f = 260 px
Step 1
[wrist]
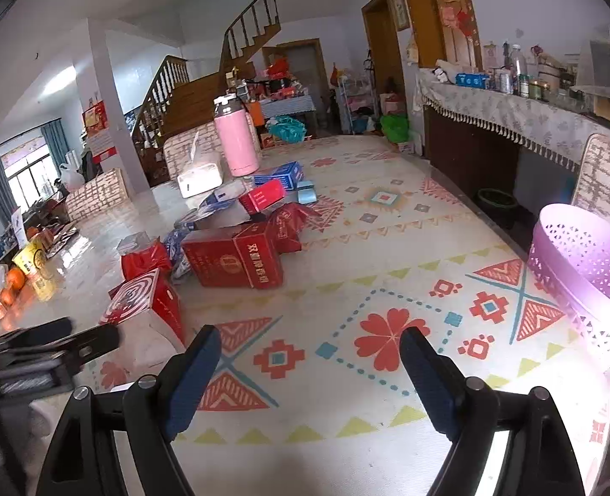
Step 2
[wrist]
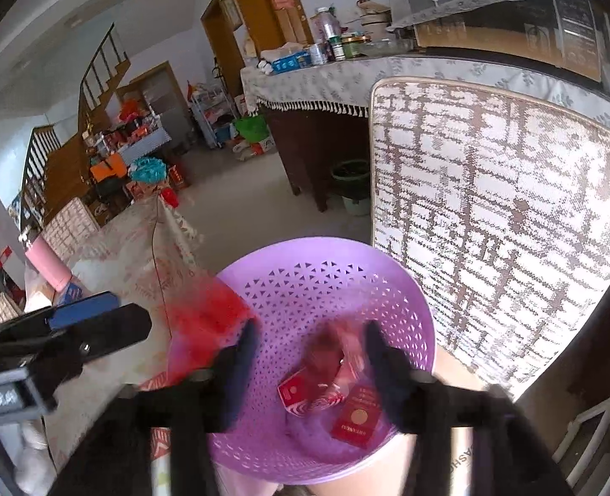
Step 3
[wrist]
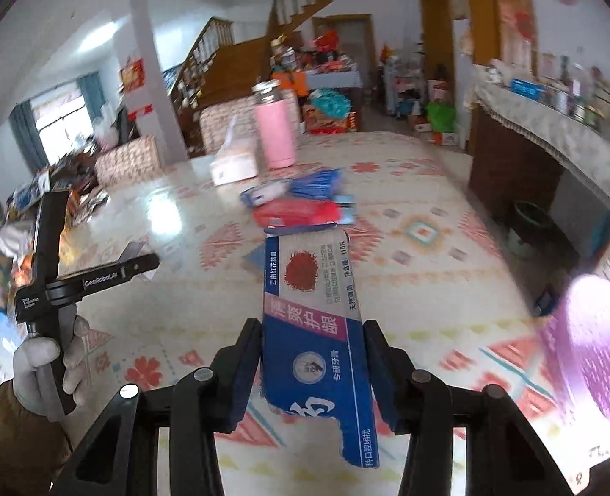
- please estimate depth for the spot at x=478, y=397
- ~5.9cm
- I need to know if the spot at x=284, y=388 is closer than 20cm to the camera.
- yes
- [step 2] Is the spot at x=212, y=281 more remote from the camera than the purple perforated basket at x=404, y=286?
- yes
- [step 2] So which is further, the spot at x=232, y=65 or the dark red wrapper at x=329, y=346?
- the spot at x=232, y=65
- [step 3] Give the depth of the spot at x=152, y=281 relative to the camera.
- ~32.9cm
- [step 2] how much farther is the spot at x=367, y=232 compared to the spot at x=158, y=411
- ~133.0cm
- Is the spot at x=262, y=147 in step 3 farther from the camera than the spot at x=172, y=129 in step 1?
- no
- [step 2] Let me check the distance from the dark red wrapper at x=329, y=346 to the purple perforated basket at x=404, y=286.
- ~14.3cm
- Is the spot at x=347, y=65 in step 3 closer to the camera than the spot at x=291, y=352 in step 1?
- no
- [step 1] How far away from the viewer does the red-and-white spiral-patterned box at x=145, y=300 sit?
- ~17.5cm
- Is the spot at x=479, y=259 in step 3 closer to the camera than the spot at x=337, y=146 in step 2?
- yes
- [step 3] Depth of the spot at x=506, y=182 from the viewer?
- ~111.2cm
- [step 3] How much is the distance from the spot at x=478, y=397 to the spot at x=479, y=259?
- ~26.0cm
